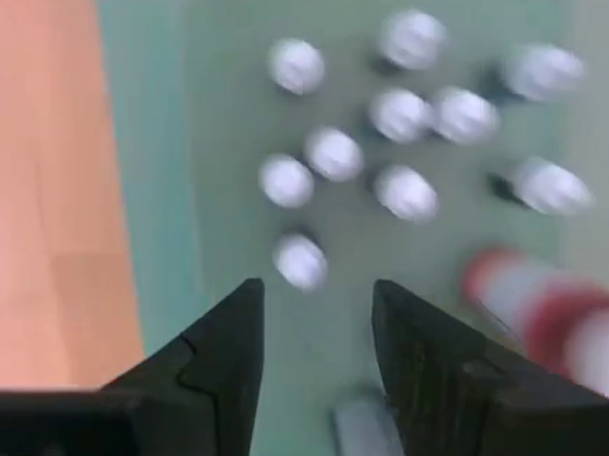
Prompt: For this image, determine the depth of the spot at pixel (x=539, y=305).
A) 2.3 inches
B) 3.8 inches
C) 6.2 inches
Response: C

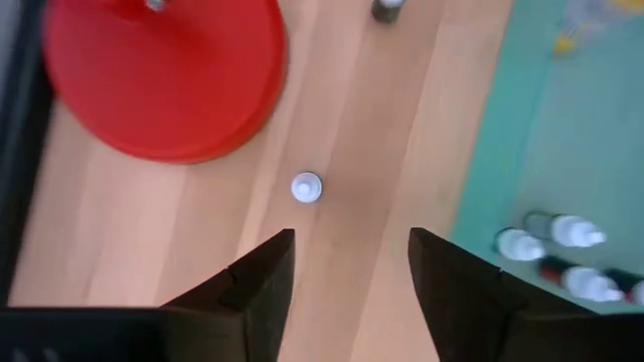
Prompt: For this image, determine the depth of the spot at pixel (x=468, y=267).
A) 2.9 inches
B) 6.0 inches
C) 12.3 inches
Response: A

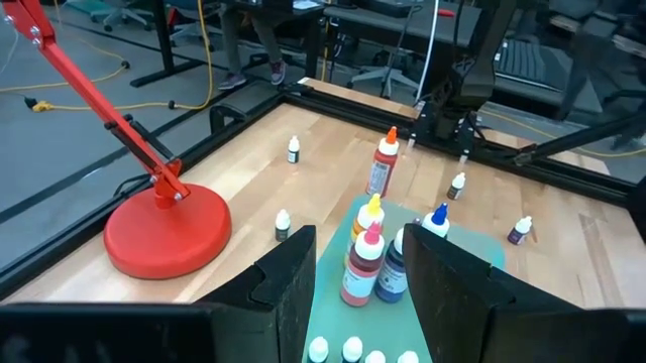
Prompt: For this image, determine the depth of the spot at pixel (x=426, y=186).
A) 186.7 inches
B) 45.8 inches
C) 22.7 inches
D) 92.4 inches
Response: C

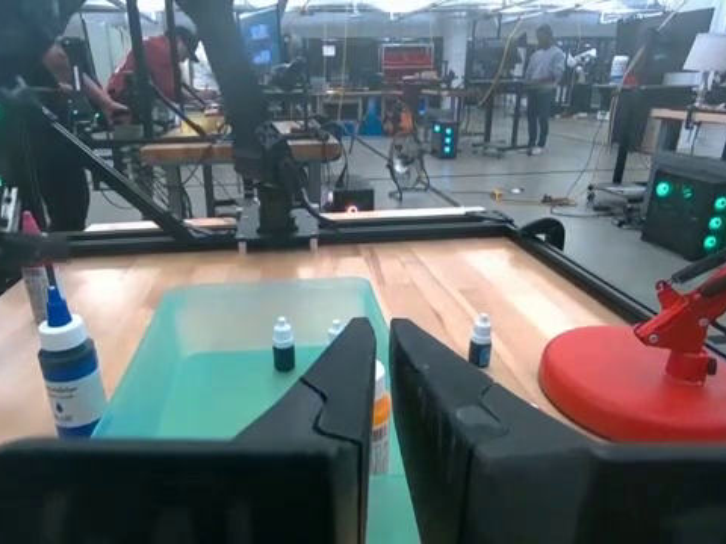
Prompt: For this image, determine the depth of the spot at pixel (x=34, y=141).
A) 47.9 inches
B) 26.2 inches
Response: B

